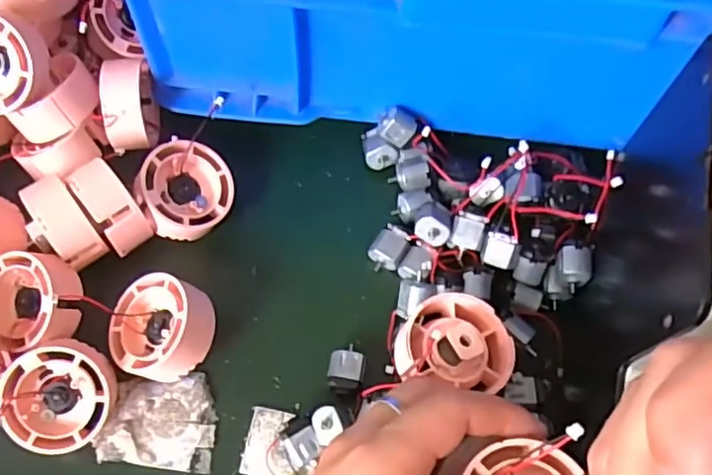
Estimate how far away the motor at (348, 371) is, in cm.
34.4
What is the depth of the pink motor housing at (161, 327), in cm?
34.3
